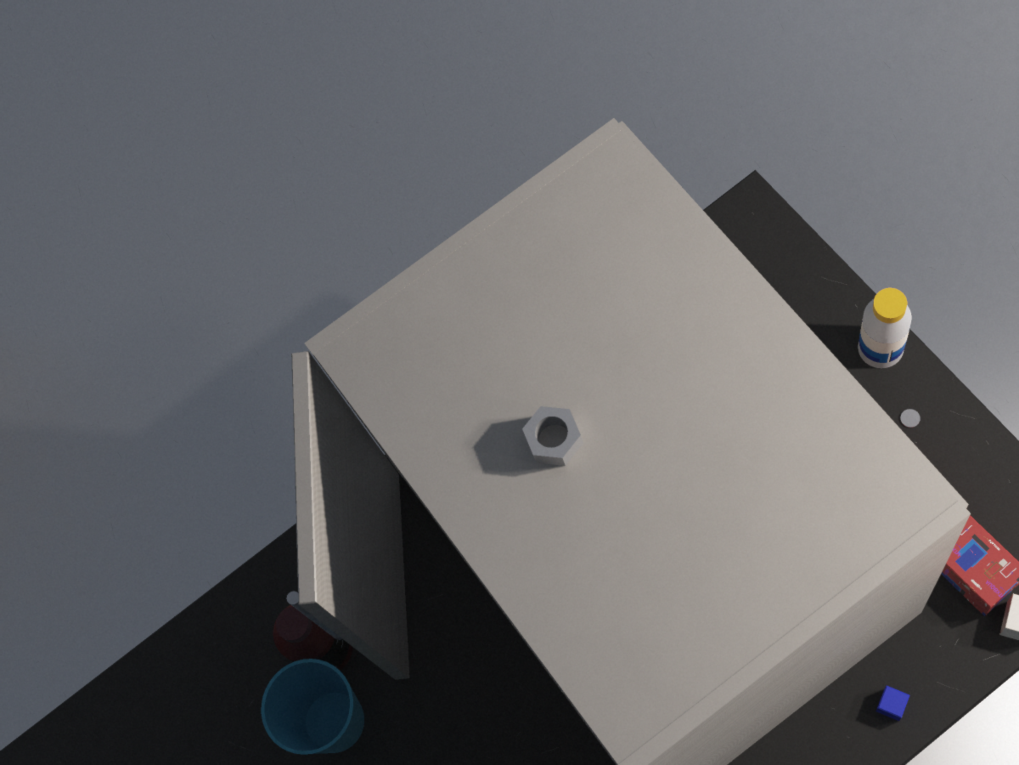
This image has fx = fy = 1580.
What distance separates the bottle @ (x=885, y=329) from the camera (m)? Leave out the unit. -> 1.46
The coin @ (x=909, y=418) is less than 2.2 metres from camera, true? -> yes
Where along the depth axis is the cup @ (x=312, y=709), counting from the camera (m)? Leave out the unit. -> 1.51
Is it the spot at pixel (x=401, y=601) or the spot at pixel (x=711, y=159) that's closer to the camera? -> spot at pixel (x=401, y=601)
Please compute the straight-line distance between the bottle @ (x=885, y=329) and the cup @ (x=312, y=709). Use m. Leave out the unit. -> 0.65
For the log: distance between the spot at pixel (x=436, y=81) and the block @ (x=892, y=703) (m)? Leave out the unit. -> 1.42
